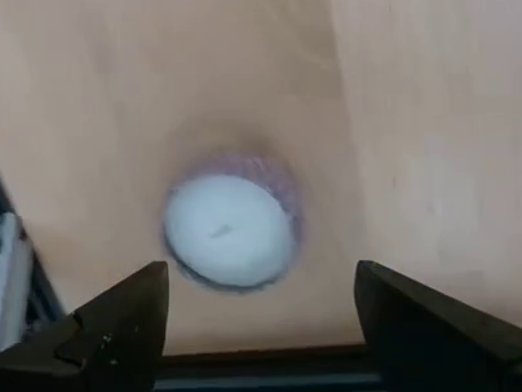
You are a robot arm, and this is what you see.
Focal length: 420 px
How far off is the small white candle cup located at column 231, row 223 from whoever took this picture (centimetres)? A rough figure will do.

The camera is 18 cm from the small white candle cup located at column 231, row 223.

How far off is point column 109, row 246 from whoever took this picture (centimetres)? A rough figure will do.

The camera is 23 cm from point column 109, row 246.

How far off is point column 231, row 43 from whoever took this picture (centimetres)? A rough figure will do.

The camera is 18 cm from point column 231, row 43.

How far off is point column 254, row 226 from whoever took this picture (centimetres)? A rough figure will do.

The camera is 18 cm from point column 254, row 226.

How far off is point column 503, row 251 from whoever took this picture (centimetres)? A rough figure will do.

The camera is 20 cm from point column 503, row 251.

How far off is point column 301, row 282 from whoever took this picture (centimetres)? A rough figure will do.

The camera is 22 cm from point column 301, row 282.

